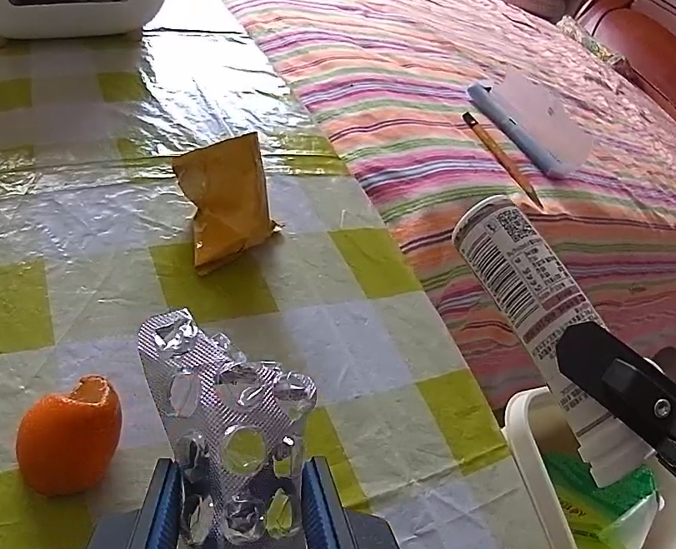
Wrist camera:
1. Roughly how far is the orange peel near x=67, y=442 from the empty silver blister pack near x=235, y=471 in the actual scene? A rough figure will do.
It comes to 3 inches.
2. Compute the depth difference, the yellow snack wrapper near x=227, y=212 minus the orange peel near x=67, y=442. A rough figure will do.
Around 5 inches deeper.
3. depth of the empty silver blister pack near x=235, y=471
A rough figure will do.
It's about 4 inches away.
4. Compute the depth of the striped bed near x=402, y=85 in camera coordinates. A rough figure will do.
It's roughly 22 inches from the lens.
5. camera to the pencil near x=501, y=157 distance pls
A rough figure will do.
Close to 20 inches.
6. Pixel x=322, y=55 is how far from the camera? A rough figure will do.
It's 22 inches away.
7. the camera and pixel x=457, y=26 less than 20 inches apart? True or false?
false
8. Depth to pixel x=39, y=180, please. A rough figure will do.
It's roughly 11 inches from the lens.
